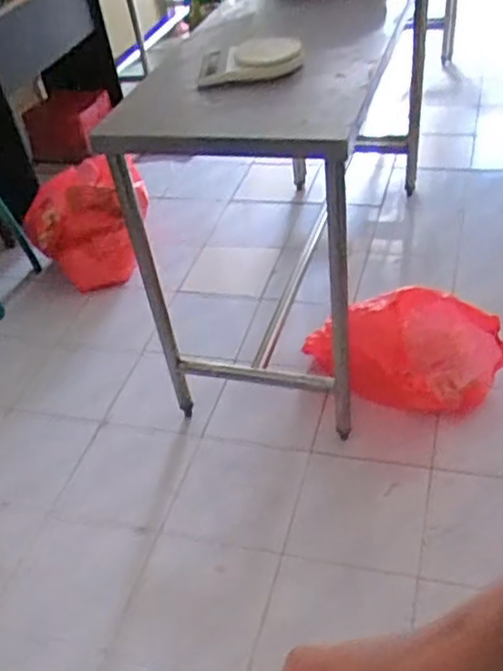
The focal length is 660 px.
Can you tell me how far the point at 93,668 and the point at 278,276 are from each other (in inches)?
55.65

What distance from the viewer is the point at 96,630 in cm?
132.4

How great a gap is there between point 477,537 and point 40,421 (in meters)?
1.184

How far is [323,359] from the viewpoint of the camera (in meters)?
1.855

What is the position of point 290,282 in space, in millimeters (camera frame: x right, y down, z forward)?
(132, -173, 2228)

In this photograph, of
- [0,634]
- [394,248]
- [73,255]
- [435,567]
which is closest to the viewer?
[0,634]

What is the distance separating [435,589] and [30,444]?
1.119 meters

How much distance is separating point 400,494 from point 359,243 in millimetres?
1370

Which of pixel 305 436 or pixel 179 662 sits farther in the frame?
pixel 305 436

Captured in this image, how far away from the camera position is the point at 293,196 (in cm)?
284.0

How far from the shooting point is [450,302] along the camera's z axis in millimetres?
1744

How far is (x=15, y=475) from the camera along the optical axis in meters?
1.761

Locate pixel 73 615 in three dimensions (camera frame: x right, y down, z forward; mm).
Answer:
(-372, 587, 1333)

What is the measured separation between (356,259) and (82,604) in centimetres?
177.6

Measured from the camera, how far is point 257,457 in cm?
162.9

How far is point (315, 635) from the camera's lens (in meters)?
1.301

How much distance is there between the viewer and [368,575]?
139.0cm

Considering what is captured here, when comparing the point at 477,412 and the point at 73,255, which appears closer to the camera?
the point at 477,412

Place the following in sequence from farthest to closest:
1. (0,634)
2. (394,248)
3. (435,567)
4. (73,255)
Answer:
(394,248) > (73,255) > (435,567) > (0,634)

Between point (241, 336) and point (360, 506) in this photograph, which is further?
point (241, 336)

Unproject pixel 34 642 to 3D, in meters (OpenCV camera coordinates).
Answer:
(-0.434, 0.614, 1.271)

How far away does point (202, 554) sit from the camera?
1479mm

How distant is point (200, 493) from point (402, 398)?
0.567 metres
